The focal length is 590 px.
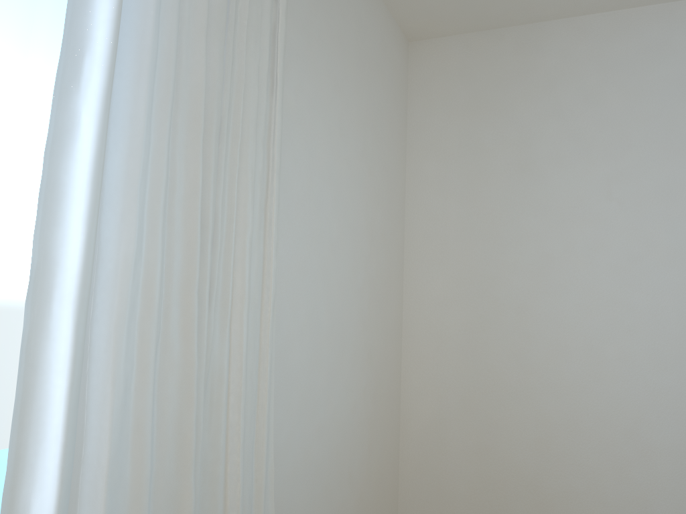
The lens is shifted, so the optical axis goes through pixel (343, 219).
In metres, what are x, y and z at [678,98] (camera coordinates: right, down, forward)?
(1.46, -0.53, 2.59)

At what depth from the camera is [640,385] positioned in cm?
245

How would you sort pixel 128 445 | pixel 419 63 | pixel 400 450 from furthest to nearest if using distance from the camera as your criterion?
pixel 419 63 > pixel 400 450 > pixel 128 445

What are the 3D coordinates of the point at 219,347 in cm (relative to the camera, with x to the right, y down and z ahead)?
(-28, 29, 134)

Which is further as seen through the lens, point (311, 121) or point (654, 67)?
point (654, 67)

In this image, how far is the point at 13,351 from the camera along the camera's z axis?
1.06 metres

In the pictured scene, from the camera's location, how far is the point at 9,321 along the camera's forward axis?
3.45 ft

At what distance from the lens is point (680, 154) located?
2.55 meters

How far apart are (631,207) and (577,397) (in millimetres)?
851

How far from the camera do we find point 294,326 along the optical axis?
1.85m

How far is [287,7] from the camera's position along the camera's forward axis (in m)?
1.72

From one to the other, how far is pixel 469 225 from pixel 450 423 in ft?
3.03

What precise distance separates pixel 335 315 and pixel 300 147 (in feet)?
2.07

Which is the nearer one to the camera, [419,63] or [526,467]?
[526,467]

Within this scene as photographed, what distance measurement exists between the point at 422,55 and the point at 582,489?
2.16 m

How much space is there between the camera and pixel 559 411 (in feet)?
8.36

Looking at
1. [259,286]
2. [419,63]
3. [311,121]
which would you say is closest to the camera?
[259,286]

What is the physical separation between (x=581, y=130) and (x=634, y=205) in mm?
412

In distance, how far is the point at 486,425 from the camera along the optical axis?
2.65 metres

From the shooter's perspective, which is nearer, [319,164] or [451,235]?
[319,164]

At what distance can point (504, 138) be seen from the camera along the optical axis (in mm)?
2854

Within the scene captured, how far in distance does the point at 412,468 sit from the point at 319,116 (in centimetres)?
171

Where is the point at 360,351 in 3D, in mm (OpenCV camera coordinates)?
(68, 525, 2355)
